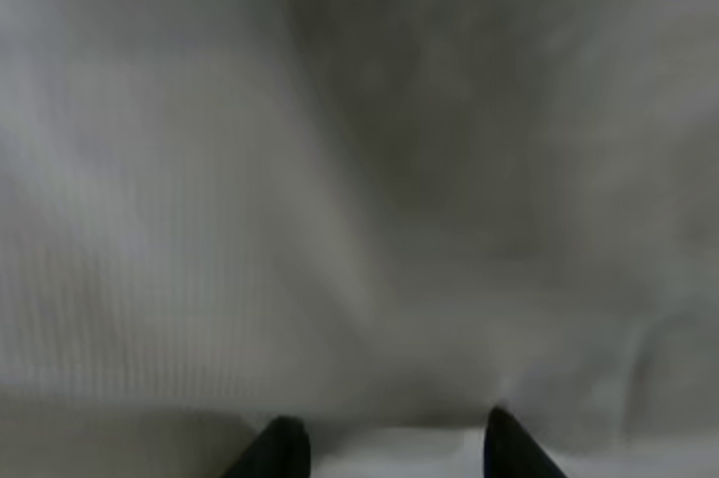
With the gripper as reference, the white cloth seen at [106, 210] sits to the left.
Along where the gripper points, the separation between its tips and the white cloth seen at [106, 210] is 1 centimetre.
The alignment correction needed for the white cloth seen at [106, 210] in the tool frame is 4.1 cm to the left and 3.3 cm up.
